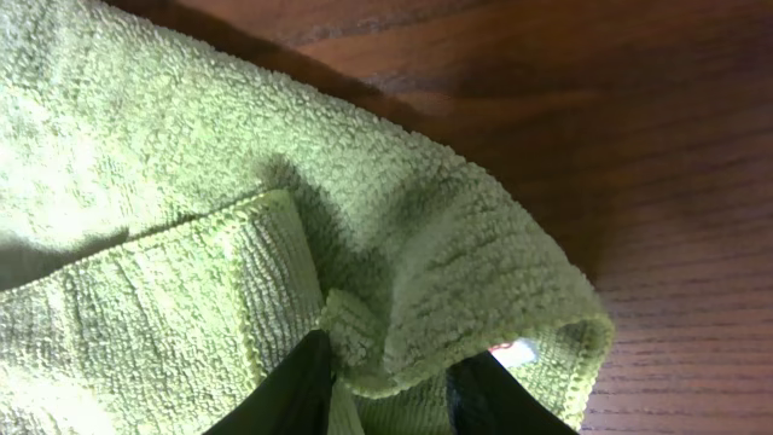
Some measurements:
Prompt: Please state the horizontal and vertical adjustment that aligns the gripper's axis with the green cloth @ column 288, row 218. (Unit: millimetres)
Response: 25 millimetres to the left / 28 millimetres up

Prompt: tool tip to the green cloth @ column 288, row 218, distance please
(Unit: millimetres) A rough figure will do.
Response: 43 millimetres

